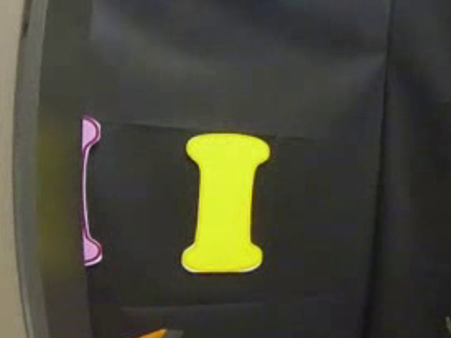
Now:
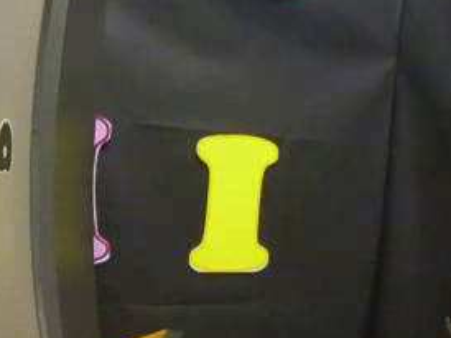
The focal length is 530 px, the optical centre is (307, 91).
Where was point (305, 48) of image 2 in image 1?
[293, 45]
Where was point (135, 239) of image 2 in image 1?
[127, 240]
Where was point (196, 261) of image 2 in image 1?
[189, 261]
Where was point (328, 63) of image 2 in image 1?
[318, 60]
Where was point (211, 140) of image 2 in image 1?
[201, 140]
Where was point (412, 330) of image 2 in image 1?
[409, 329]
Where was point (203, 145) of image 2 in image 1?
[193, 145]
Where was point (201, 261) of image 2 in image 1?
[194, 261]
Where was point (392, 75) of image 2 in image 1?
[382, 70]
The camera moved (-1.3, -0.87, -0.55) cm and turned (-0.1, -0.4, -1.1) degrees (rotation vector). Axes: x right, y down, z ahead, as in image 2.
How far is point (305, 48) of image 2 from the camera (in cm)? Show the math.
Same point in image 1: (293, 45)
Lens distortion: too large to triangulate
Estimated depth ≈ 115.9 cm
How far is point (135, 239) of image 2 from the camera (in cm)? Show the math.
Same point in image 1: (127, 240)
Lens distortion: too large to triangulate
Estimated depth ≈ 96.6 cm
